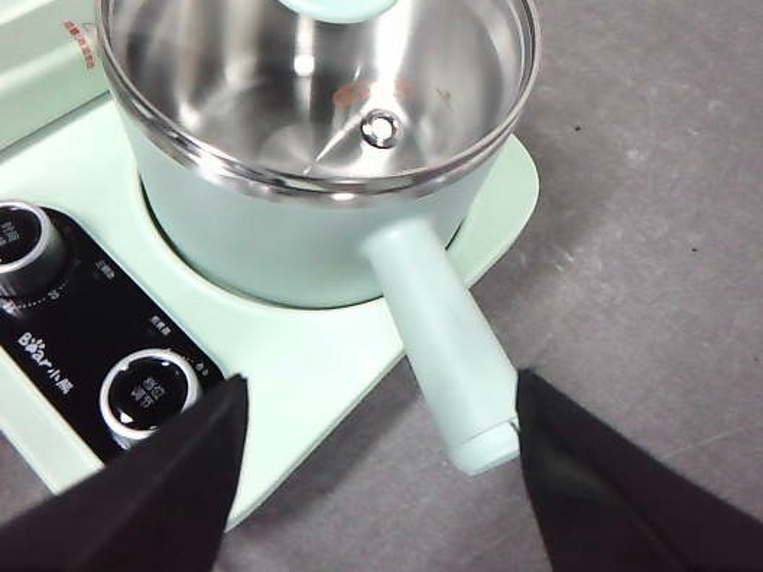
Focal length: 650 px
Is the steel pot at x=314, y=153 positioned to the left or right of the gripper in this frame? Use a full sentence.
To line up with the steel pot, the gripper must shift left.
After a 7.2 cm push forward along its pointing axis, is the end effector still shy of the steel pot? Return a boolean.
true
